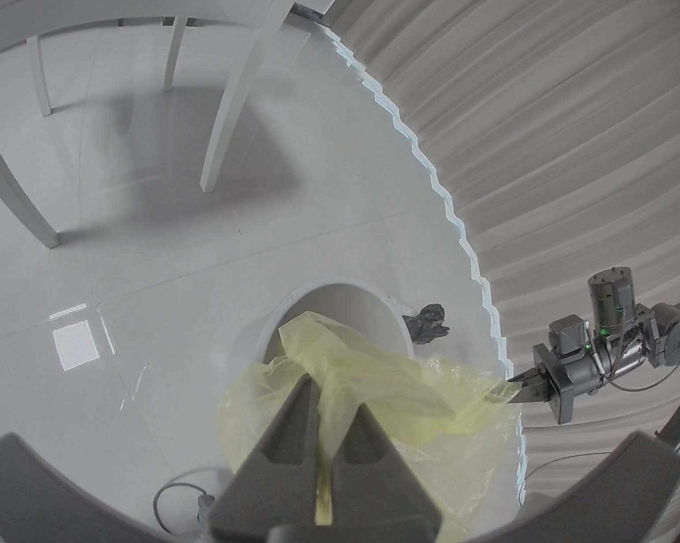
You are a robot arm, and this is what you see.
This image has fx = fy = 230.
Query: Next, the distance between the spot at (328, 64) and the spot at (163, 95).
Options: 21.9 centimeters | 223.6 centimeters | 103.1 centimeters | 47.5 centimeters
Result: 103.1 centimeters
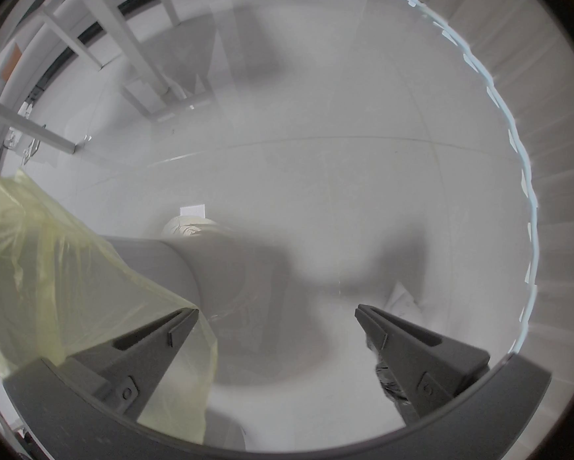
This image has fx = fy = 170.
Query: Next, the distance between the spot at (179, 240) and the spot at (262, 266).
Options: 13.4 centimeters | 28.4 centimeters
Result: 13.4 centimeters
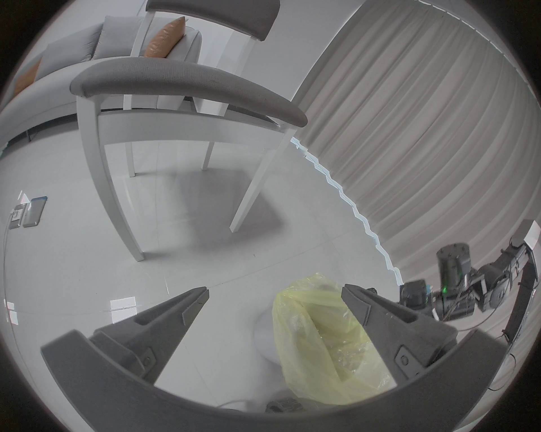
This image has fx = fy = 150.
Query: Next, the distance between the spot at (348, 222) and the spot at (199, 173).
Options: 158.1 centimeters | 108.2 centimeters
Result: 108.2 centimeters
